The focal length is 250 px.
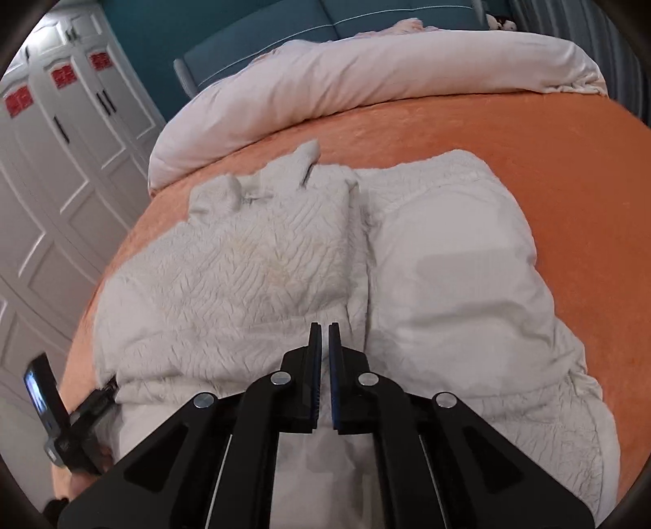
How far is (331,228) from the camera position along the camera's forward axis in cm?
16.6

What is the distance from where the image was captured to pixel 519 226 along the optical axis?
0.12 m

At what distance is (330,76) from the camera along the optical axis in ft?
1.54

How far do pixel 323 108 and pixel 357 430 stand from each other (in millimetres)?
650

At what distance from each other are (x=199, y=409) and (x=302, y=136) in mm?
555

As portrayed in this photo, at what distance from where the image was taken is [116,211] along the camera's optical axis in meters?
1.05

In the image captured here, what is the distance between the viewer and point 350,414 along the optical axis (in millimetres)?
66

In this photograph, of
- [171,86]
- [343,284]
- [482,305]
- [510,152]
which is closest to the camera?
[482,305]

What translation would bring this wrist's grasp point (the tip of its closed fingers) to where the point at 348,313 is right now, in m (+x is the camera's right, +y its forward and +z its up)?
(0.012, 0.014, 0.008)

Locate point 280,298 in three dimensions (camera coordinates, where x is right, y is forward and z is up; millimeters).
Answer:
(-27, 150, -21)

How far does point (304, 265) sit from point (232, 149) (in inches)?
26.10

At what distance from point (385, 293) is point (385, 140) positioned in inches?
11.85

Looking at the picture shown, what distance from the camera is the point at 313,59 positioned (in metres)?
0.47

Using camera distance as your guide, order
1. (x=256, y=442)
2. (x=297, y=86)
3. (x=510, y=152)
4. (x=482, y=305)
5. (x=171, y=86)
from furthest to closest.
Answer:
(x=171, y=86) > (x=297, y=86) > (x=510, y=152) > (x=482, y=305) > (x=256, y=442)

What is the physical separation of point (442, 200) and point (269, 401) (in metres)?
0.16

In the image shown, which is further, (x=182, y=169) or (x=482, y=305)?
(x=182, y=169)

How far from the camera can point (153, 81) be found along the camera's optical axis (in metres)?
1.15

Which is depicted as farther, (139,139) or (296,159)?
(139,139)

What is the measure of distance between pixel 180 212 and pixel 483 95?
755 mm

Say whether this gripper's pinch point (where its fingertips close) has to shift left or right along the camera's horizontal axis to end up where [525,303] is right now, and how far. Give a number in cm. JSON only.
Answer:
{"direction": "right", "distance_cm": 10.1}

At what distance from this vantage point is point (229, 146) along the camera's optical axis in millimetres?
645

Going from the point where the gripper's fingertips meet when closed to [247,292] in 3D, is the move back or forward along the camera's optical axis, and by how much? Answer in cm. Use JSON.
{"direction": "forward", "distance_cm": 3.0}

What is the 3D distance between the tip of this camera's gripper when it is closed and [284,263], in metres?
0.06

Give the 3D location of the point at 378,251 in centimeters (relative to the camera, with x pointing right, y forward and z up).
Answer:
(3.6, 16.7, 0.8)

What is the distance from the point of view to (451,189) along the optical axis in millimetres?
162

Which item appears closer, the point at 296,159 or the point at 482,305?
the point at 482,305

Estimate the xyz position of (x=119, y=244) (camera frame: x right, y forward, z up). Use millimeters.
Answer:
(-1151, 1046, 106)
